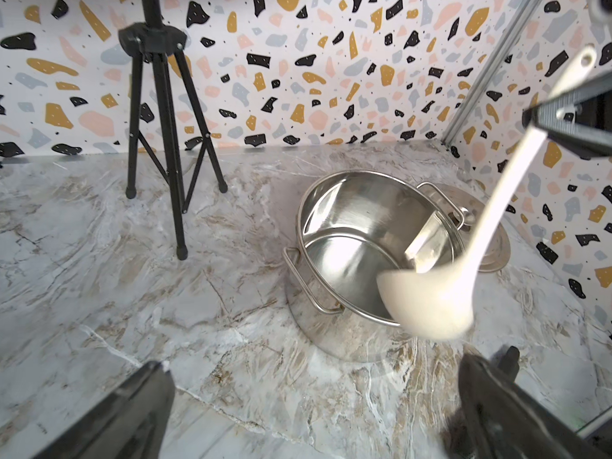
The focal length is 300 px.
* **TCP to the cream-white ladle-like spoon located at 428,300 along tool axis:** 4.9 in
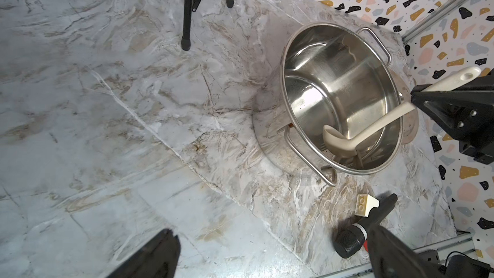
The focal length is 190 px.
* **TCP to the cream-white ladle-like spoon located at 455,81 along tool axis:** 6.7 in
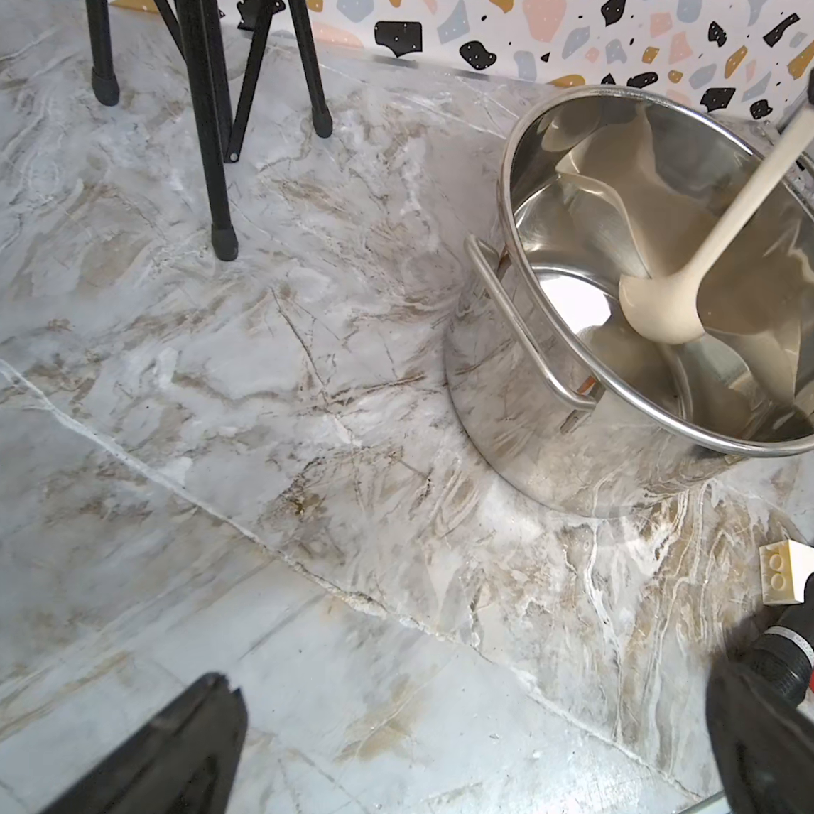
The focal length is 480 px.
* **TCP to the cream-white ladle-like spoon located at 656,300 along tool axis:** 14.1 in
